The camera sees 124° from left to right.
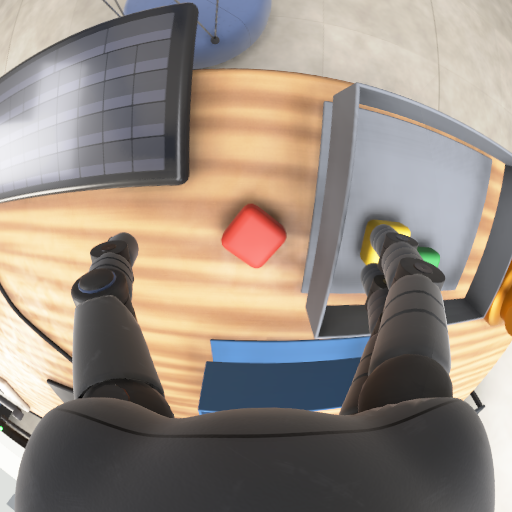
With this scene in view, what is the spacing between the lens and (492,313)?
260 millimetres

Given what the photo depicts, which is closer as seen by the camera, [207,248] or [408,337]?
[408,337]

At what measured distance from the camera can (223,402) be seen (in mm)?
198

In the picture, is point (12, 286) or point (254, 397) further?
point (12, 286)

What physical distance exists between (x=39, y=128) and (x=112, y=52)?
0.351 feet

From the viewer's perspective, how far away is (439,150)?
17.5cm

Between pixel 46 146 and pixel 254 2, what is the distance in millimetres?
784

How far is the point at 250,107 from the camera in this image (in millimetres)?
170

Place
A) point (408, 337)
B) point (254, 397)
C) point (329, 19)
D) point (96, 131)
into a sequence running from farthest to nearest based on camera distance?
point (329, 19)
point (254, 397)
point (96, 131)
point (408, 337)

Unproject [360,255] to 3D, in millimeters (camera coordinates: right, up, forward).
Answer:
(103, 0, 218)

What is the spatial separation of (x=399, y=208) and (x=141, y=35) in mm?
286

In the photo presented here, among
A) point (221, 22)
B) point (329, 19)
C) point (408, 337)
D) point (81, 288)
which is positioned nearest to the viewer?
point (408, 337)

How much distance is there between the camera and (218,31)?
49.3 centimetres

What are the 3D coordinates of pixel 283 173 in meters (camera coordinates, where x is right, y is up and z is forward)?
(0.024, 0.071, 0.195)

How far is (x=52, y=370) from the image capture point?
34.9cm

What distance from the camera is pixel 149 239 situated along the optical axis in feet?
0.723

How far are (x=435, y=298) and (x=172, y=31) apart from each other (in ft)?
0.778

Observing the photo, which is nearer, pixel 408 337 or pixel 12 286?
pixel 408 337

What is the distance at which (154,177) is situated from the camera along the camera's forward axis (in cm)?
17.3

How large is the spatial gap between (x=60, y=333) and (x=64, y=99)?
0.352 metres

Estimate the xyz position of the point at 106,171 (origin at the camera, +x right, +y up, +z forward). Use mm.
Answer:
(-130, 73, 168)

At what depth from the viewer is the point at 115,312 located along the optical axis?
0.237 feet

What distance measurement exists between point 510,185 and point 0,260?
0.728 meters
